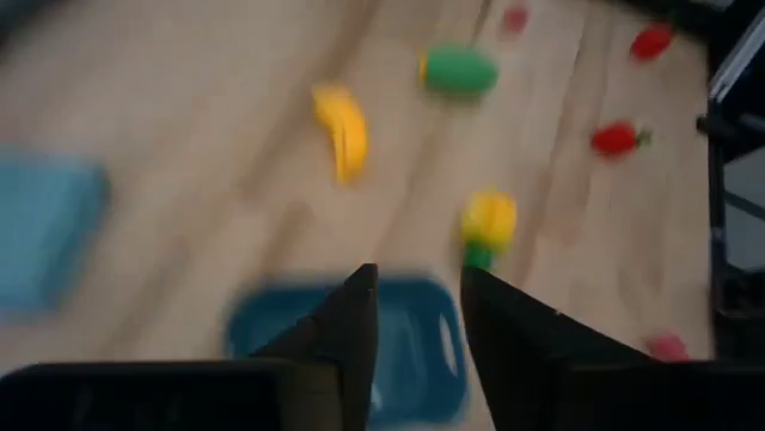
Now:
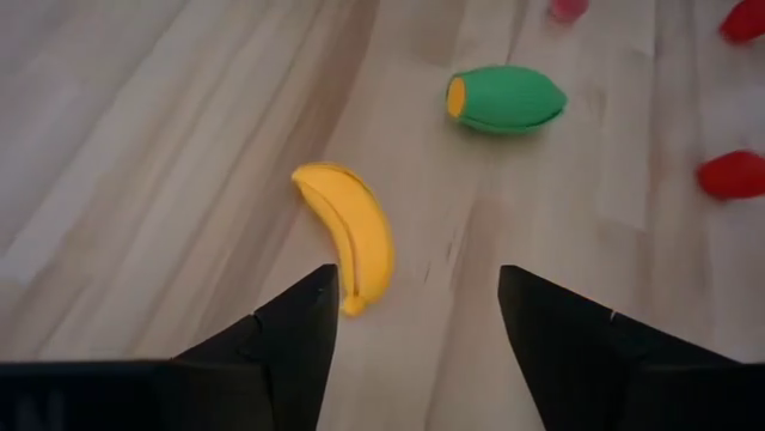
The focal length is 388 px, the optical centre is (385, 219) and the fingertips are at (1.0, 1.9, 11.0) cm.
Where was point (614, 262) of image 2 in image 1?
[522, 179]
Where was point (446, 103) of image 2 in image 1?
[418, 71]
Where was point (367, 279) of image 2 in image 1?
[351, 153]
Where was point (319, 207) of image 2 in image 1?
[326, 111]
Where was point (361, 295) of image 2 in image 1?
[347, 162]
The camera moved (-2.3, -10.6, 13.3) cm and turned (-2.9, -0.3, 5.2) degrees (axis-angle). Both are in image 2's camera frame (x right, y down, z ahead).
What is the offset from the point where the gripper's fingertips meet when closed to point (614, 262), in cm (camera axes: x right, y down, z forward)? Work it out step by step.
Same point in image 1: (522, 179)
Lens distortion: small
Without the rotation = (522, 179) rotated by (2.9, 0.3, -5.2) degrees = (520, 146)
Disparity in y = 146 - 262 = -116 px
Pixels from centre = 146 - 219 = -73 px
Depth = (focal length × move down - pixels from centre × move ahead) / disparity = (388 × (-10.6) - (-73) × 13.3) / (-116) = (-4112.8 - (-970.9)) / (-116) = -3141.9 / (-116) = 27.1 cm
Right of the camera ≈ 16.2 cm
Down from the camera ≈ 3.0 cm
Offset = (right, down, depth) - fingertips = (16.2, 3.0, 27.1) - (1.0, 1.9, 11.0) = (15.2, 1.1, 16.1) cm
Between the fingers? no
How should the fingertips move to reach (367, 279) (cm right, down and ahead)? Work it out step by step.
Same point in image 1: (351, 153)
Lens distortion: small
Without the rotation = (351, 153) rotated by (2.9, 0.3, -5.2) degrees = (346, 136)
Disparity in y = 136 - 279 = -143 px
Pixels from centre = 136 - 219 = -83 px
Depth = (focal length × move down - pixels from centre × move ahead) / disparity = (388 × (-10.6) - (-83) × 13.3) / (-143) = (-4112.8 - (-1103.9)) / (-143) = -3008.9 / (-143) = 21.0 cm
Right of the camera = (x - centre x) × depth / focal length = (367 - 385) × 21.0 / 388 = -1.0 cm
Down from the camera = (y - centre y) × depth / focal length = (279 - 219) × 21.0 / 388 = 3.2 cm
Offset = (right, down, depth) - fingertips = (-1.0, 3.2, 21.0) - (1.0, 1.9, 11.0) = (-2.0, 1.3, 10.0) cm
Between the fingers? no
